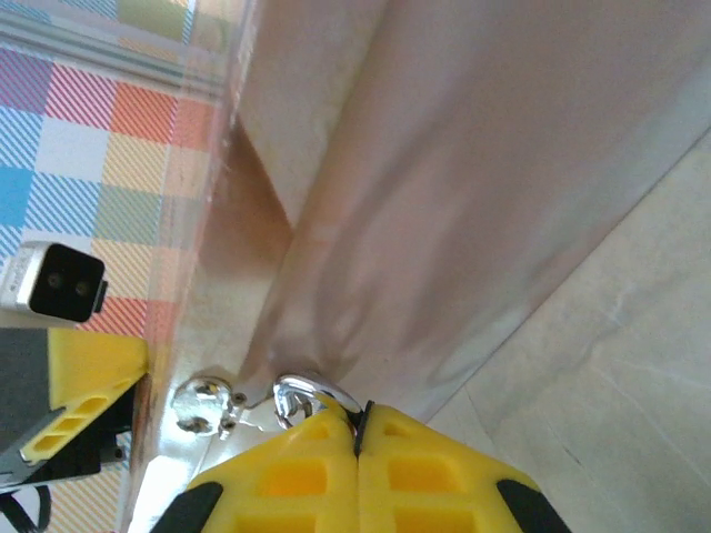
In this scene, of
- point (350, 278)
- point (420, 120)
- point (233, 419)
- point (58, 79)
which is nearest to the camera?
point (420, 120)

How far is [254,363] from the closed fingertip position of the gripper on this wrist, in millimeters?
27

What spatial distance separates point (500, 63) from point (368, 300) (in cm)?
4.9

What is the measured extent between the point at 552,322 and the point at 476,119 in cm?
6.3

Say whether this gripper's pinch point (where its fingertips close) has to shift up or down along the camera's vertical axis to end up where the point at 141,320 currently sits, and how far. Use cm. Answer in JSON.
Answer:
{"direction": "down", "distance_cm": 4.8}

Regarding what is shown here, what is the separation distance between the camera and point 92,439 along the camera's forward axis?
239mm

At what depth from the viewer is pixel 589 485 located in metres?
0.095

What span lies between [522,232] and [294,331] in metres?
0.051

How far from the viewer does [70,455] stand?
222 mm

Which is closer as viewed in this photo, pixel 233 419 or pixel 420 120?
pixel 420 120

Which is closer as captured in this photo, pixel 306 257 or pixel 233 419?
pixel 306 257

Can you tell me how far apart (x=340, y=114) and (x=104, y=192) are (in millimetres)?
740

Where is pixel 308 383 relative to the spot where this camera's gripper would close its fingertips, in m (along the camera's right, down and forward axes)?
(-0.011, -0.010, 0.002)

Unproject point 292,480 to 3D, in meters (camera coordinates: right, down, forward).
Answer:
(-0.010, 0.036, 0.073)

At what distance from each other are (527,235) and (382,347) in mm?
41

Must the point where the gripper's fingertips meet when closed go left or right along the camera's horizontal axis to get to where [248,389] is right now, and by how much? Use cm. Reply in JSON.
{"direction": "left", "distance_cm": 2.5}

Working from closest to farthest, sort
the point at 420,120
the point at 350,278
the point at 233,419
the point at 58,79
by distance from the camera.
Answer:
the point at 420,120
the point at 350,278
the point at 233,419
the point at 58,79

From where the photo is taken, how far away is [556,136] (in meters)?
0.072

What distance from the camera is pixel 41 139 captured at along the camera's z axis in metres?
0.652

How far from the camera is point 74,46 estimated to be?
0.662m

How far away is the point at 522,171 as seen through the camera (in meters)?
0.076

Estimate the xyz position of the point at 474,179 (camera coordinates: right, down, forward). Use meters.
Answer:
(0.022, -0.015, 0.075)

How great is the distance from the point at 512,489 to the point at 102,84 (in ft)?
2.723

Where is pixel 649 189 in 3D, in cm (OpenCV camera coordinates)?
(6.2, -1.6, 8.9)

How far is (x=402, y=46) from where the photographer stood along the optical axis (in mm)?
56

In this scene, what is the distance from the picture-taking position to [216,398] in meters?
0.102

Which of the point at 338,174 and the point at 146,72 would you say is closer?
the point at 338,174
